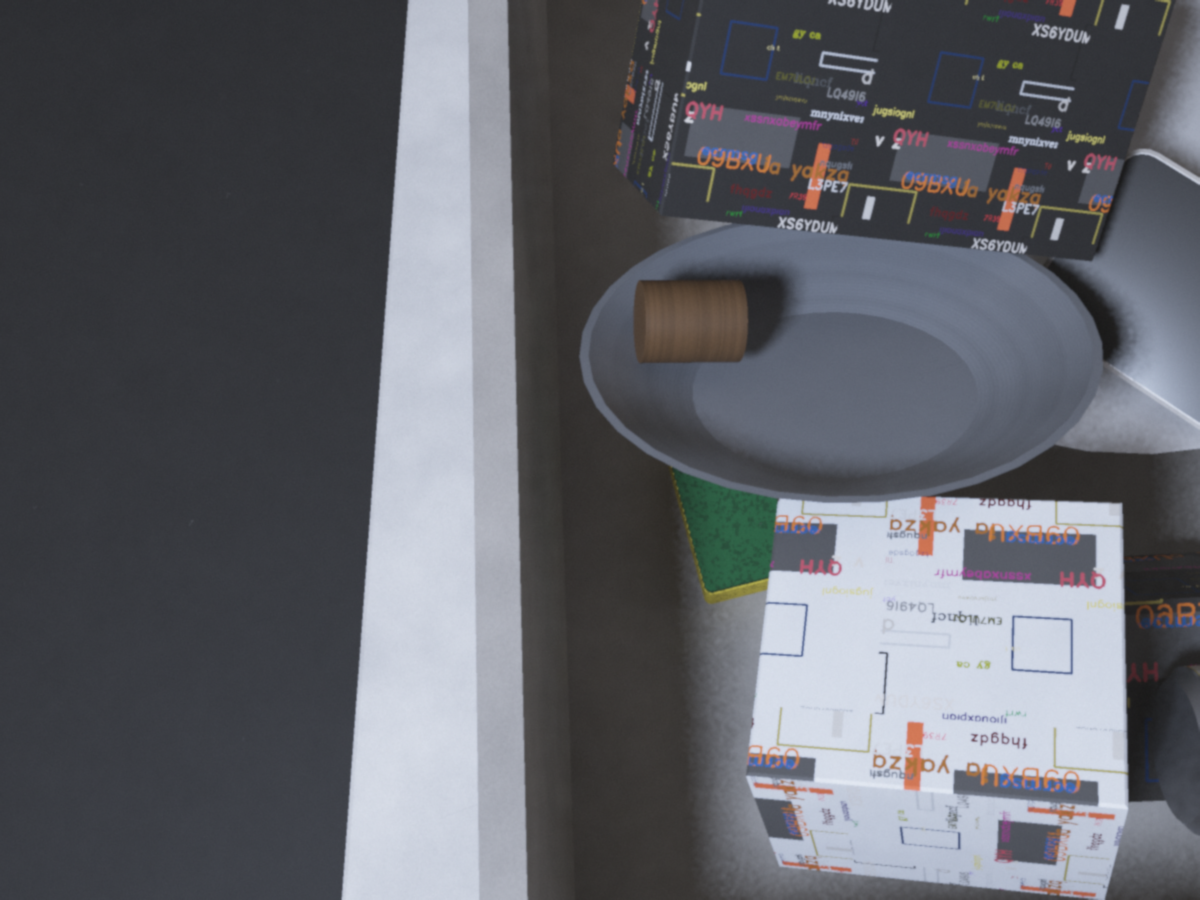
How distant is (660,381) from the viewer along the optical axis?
0.49m

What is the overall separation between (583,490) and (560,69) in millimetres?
203

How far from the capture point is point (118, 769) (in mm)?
1365

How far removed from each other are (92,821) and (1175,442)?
1.12 m

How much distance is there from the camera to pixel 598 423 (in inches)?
24.49

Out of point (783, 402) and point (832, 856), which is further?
point (783, 402)

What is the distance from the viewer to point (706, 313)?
478 mm

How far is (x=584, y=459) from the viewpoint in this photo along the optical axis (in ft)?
2.03

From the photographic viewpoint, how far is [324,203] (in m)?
1.53

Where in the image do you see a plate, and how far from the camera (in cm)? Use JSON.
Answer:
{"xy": [852, 366], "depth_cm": 50.2}

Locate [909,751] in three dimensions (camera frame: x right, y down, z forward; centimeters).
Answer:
(8.2, 8.0, 38.8)

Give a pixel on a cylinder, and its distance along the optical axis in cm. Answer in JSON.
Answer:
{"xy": [690, 321], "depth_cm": 47.7}

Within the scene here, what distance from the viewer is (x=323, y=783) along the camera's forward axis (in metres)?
1.35

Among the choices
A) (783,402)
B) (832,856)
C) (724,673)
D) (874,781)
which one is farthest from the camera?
(724,673)

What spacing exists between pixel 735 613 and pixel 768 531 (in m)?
0.04

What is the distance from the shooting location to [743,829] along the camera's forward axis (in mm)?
568

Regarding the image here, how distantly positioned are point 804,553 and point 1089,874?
0.401 feet

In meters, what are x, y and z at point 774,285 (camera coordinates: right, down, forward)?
(0.064, -0.060, 0.536)

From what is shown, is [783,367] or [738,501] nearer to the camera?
[783,367]
